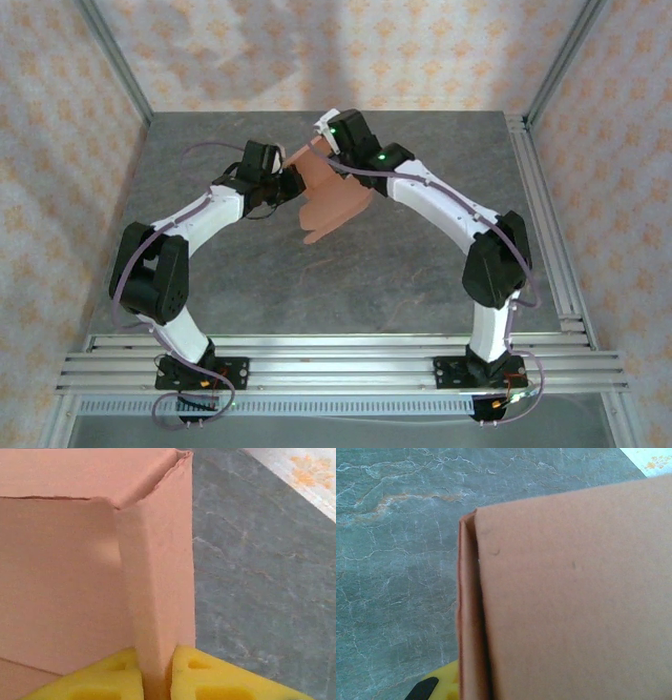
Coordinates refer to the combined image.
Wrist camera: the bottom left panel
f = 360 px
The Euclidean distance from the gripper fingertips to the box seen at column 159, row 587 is 2.9 cm.
